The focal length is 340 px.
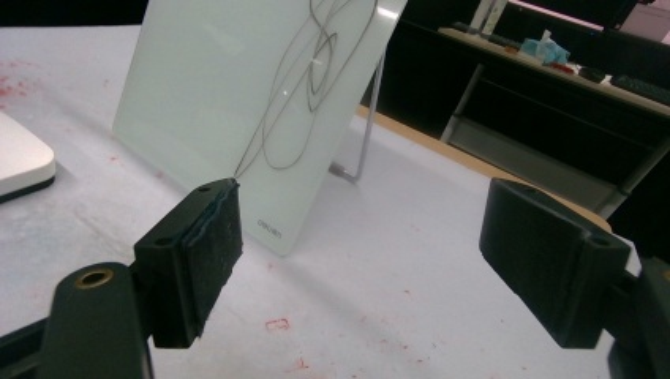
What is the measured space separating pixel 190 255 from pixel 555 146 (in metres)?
1.836

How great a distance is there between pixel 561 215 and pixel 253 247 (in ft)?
0.703

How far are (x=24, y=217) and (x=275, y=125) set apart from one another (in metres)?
0.176

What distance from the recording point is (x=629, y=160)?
145.9 centimetres

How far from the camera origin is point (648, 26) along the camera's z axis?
134.6 centimetres

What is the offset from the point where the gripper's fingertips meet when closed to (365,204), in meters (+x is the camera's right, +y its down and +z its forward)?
(0.022, 0.009, 0.225)

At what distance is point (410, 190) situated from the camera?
0.380m

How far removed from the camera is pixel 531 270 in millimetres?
82

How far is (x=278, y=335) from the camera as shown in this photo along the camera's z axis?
203 mm

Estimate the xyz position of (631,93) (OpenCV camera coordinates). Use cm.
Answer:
(97.5, -31.3, 112.0)

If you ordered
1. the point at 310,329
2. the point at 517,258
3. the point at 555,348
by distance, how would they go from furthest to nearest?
the point at 555,348
the point at 310,329
the point at 517,258

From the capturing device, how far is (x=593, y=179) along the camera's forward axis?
1.544 m

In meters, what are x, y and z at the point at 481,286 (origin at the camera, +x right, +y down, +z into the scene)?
(0.121, 0.081, 0.283)

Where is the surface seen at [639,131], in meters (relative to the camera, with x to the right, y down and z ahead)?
(1.255, -0.236, 1.404)

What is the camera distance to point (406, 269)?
278mm

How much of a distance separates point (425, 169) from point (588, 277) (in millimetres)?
370

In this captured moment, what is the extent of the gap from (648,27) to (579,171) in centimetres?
60.5

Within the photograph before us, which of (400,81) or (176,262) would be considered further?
(400,81)

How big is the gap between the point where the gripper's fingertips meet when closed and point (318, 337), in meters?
0.129

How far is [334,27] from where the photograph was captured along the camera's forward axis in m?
0.231

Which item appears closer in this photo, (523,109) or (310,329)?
(310,329)

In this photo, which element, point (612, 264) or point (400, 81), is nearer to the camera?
point (612, 264)

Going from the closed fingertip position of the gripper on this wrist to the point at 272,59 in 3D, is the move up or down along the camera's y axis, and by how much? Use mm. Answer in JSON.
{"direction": "up", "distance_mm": 101}

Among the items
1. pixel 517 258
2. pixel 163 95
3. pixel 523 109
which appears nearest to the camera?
pixel 517 258

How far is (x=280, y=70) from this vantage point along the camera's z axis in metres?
0.247

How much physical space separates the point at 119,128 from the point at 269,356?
0.255 m

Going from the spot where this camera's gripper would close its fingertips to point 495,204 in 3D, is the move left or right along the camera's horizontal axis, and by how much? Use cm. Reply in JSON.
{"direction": "right", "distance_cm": 3.6}
